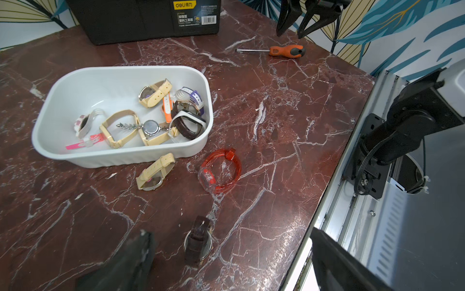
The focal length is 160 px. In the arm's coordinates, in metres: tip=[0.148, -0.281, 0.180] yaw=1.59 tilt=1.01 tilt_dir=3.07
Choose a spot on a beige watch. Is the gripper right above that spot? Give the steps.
Beige watch: pixel (165, 163)
Going straight down, the gripper lands at: (215, 243)
Gap right in the picture ≈ -0.080 m
Gap up in the picture ≈ 0.096 m
Picture right, in the arm's axes = (cos(yaw), sin(yaw)) = (cos(1.59), sin(1.59)) = (-0.019, 1.000)
Picture up, in the arm's axes = (-sin(yaw), cos(yaw)) = (-1.000, -0.019)
Move = gap right * picture right + gap up * picture up = -0.080 * (-0.019, 1.000) + 0.096 * (-1.000, -0.019) = (-0.094, -0.082) m
New position = tip + move = (0.148, -0.281) + (-0.094, -0.082) = (0.054, -0.363) m
Length of the move = sqrt((-0.094)^2 + (-0.082)^2) = 0.125 m
Lined up (within 0.02 m)? 0.125 >= 0.02, so no
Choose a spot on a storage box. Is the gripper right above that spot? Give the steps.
Storage box: pixel (107, 88)
Going straight down, the gripper lands at: (215, 243)
Gap right in the picture ≈ -0.215 m
Gap up in the picture ≈ 0.237 m
Picture right, in the arm's axes = (cos(yaw), sin(yaw)) = (cos(1.59), sin(1.59)) = (-0.019, 1.000)
Picture up, in the arm's axes = (-sin(yaw), cos(yaw)) = (-1.000, -0.019)
Move = gap right * picture right + gap up * picture up = -0.215 * (-0.019, 1.000) + 0.237 * (-1.000, -0.019) = (-0.233, -0.220) m
New position = tip + move = (0.148, -0.281) + (-0.233, -0.220) = (-0.085, -0.501) m
Length of the move = sqrt((-0.233)^2 + (-0.220)^2) = 0.320 m
Lined up (within 0.02 m)? 0.320 >= 0.02, so no
